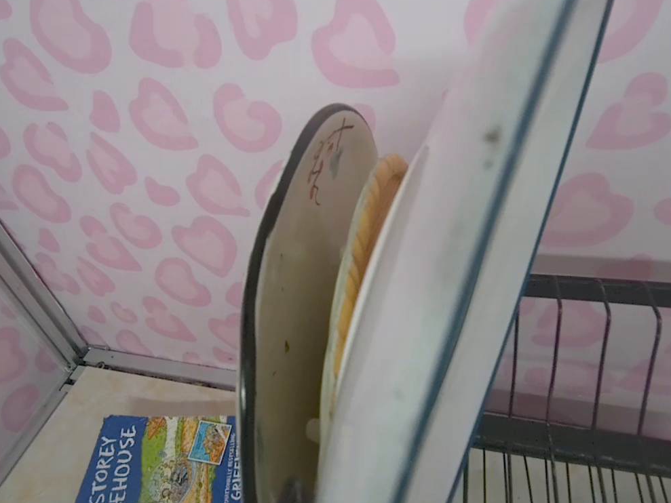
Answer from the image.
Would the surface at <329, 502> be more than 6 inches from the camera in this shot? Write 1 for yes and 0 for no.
0
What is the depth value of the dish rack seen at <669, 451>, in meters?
approximately 0.38 meters
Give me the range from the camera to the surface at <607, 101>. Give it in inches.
approximately 12 inches
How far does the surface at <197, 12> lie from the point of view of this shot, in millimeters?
approximately 324 millimeters
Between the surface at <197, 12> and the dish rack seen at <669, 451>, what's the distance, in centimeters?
approximately 49 centimeters
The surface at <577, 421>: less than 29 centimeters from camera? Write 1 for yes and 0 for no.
0
